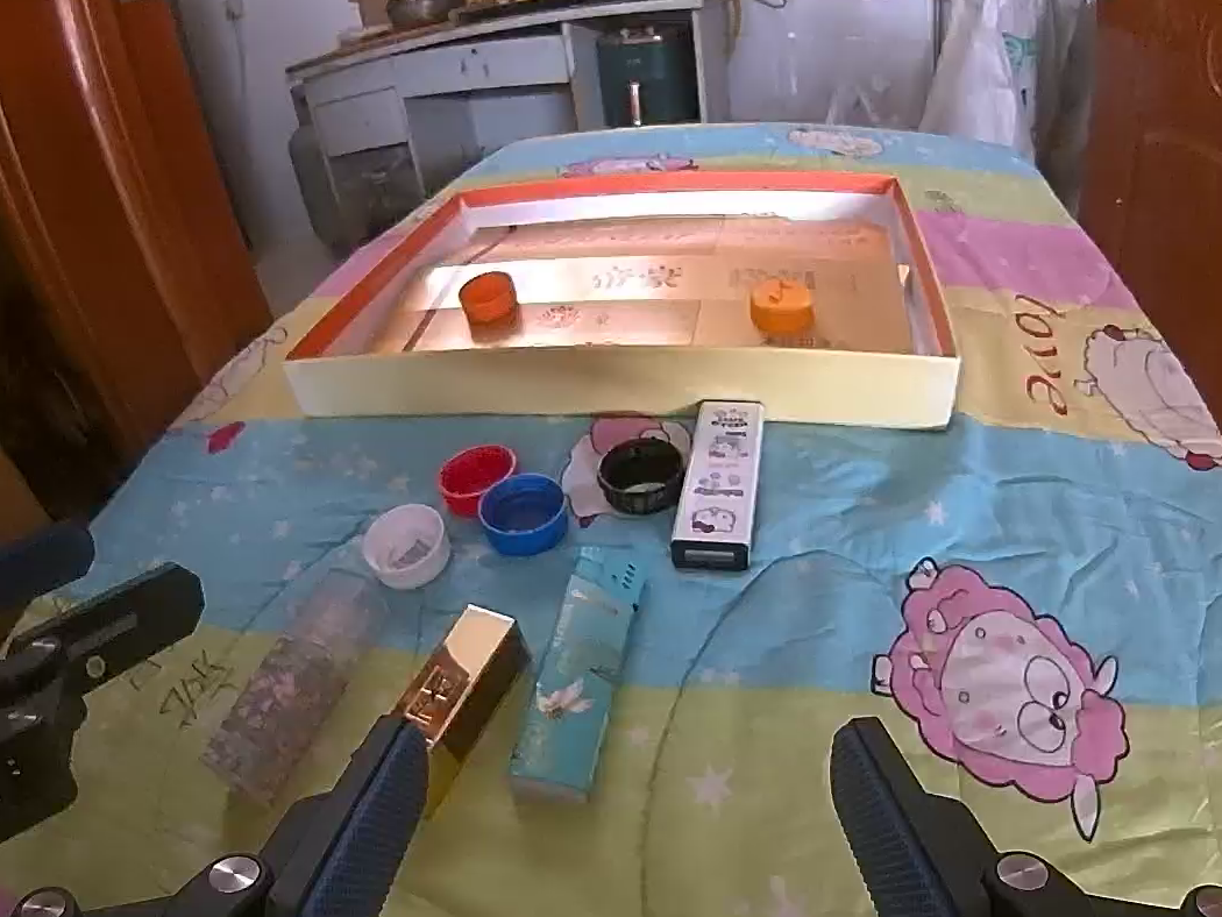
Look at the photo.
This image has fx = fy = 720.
Vertical direction in the photo, the shallow orange-rimmed tray @ (x=632, y=275) to the teal box @ (x=567, y=716): down.
With the shallow orange-rimmed tray @ (x=632, y=275) as reference, camera depth of the gold box @ (x=457, y=689): closer.
The answer for where the gold box @ (x=457, y=689) is vertically in the image relative to the shallow orange-rimmed tray @ (x=632, y=275) is down.
Along the camera's depth axis, the teal box @ (x=567, y=716) relative to the shallow orange-rimmed tray @ (x=632, y=275) is closer.
